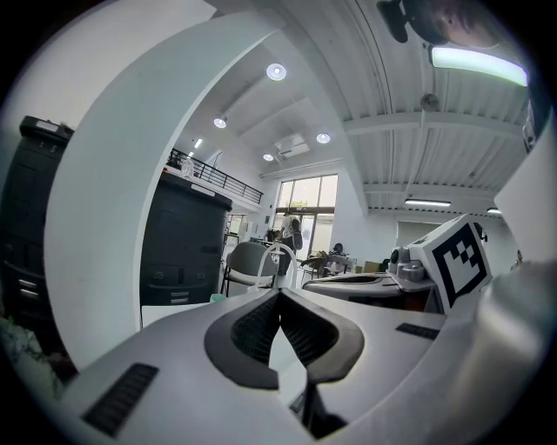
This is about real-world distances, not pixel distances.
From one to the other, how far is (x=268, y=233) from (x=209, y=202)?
5709 millimetres

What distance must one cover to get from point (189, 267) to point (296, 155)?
6.53m

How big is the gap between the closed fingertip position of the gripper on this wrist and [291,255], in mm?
391

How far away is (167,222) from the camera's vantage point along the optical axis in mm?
507

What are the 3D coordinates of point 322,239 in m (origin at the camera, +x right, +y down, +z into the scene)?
(1.833, 0.648, 5.189)

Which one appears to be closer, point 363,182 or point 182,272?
point 182,272

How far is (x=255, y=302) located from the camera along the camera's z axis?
7.9 cm

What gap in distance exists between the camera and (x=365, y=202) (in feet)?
10.95

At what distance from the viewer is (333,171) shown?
5.19 metres

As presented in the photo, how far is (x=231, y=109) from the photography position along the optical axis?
374.9 centimetres

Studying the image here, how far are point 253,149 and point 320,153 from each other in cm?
323.6

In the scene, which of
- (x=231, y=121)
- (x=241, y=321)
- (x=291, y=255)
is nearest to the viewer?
(x=241, y=321)

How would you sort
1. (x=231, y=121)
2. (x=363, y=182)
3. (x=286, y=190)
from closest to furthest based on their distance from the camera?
(x=363, y=182)
(x=231, y=121)
(x=286, y=190)

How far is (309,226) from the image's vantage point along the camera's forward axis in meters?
5.64

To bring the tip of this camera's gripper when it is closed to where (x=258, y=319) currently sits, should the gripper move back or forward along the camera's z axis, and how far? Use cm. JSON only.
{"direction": "back", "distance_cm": 3.6}

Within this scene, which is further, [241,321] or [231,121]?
[231,121]

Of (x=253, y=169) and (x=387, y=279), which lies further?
(x=253, y=169)

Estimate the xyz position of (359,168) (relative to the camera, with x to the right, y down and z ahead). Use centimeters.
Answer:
(154.9, -106.1, 216.0)

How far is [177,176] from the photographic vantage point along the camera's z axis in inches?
18.84

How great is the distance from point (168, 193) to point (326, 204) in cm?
551.8

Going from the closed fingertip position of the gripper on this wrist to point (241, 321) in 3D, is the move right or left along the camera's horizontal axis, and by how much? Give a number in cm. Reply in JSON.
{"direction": "left", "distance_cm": 2.8}

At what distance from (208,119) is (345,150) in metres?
5.49

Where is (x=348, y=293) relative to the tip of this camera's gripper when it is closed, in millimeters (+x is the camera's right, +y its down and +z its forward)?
(56, 10, -7)

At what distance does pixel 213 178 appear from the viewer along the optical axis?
17.979 feet

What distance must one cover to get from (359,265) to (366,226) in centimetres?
140.0

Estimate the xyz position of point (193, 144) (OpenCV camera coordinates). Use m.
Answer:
(-3.670, -3.468, 4.659)

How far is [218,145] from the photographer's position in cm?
502.1
